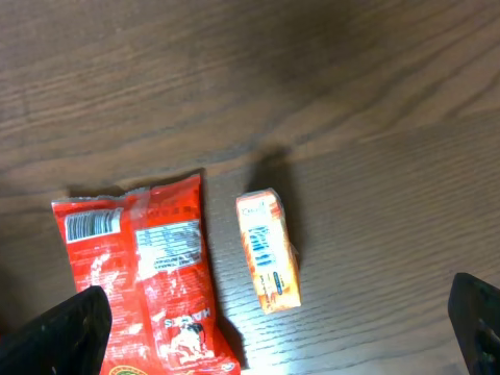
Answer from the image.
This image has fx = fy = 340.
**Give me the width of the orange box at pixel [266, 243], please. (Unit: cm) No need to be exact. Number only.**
3

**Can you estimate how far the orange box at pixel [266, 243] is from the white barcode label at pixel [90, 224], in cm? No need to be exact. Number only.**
13

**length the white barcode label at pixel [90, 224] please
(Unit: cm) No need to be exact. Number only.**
4

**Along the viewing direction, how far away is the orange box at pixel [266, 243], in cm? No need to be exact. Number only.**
21

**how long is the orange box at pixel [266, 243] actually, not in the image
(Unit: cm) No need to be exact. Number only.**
8

